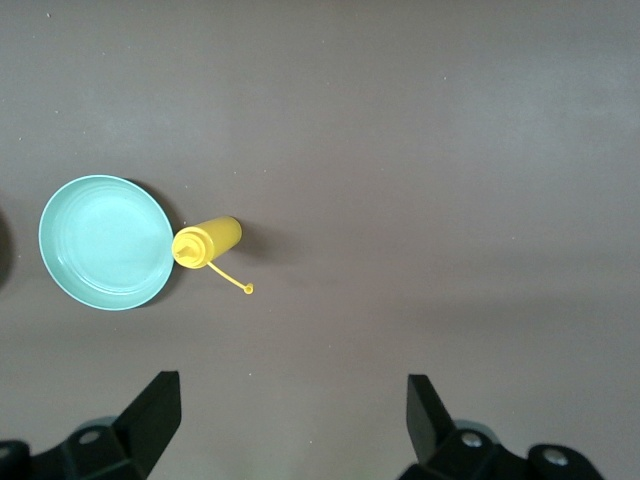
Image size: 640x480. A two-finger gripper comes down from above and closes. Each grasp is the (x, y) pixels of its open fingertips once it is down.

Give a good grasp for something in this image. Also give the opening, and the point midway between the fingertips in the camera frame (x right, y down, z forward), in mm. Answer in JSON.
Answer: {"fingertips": [[190, 216], [204, 275]], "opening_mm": 70, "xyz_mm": [-143, 5, 442]}

